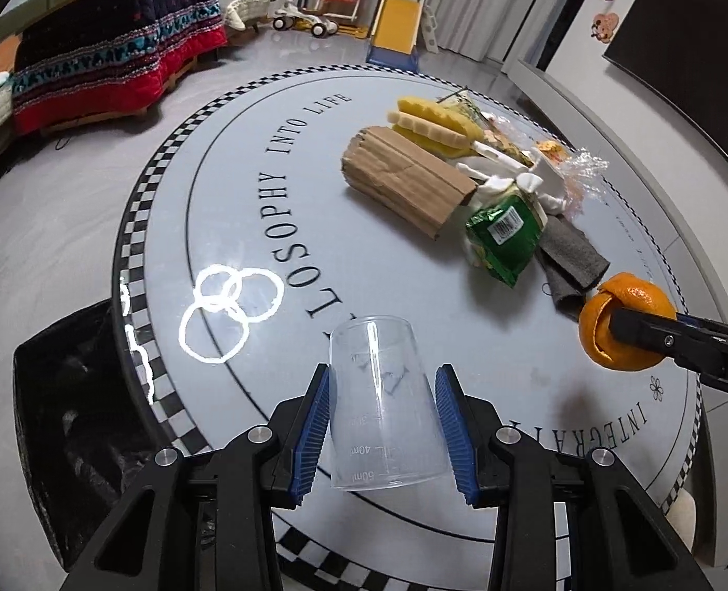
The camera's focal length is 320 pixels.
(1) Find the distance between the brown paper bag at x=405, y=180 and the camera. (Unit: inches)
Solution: Roughly 9 inches.
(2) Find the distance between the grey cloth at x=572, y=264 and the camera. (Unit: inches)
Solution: Roughly 10 inches.
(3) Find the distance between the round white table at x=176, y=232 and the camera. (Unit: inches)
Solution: Roughly 8 inches.
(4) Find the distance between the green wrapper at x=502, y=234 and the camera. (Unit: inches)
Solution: Roughly 8 inches.
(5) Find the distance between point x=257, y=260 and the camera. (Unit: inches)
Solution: Roughly 8 inches.
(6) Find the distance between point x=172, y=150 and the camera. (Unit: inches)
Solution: Roughly 10 inches.
